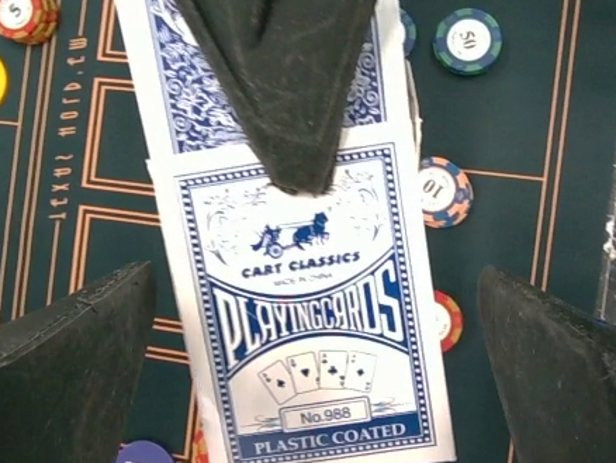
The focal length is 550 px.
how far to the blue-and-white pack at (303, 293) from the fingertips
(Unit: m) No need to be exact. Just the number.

0.01

